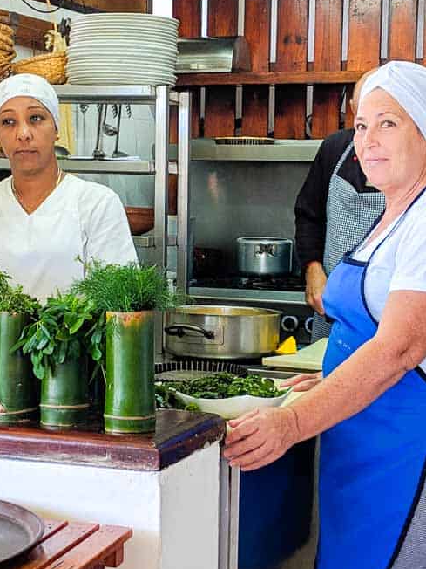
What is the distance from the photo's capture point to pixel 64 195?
3.20m

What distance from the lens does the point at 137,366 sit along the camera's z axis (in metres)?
1.69

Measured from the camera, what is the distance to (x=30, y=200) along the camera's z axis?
3227 mm

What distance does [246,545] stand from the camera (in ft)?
7.43

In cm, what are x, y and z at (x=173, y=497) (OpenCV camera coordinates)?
(-7, 36, 172)

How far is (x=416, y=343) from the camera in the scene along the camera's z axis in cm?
196

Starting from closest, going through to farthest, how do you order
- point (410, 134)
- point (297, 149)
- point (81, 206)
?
point (410, 134) → point (81, 206) → point (297, 149)

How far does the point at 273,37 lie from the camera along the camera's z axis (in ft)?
17.6

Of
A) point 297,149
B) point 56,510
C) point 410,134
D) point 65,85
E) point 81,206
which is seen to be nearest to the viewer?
point 56,510

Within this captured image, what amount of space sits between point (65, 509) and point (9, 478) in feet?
0.38

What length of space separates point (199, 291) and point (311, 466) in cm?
215

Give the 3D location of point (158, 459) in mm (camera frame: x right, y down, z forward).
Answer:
(-87, 282, 1653)

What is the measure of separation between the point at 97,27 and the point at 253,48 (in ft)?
5.22

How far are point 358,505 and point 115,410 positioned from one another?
72 cm

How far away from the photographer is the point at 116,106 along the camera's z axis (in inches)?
200

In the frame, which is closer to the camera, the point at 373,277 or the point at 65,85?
the point at 373,277

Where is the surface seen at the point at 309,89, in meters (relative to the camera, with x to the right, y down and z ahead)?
(0.50, -1.00, 5.26)

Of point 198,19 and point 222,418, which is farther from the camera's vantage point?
point 198,19

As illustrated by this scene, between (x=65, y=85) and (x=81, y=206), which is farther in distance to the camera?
(x=65, y=85)

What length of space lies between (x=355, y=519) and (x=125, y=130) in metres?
3.51

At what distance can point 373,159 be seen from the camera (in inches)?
84.5

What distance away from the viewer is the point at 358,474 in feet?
7.15

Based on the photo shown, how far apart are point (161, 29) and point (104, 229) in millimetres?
1215
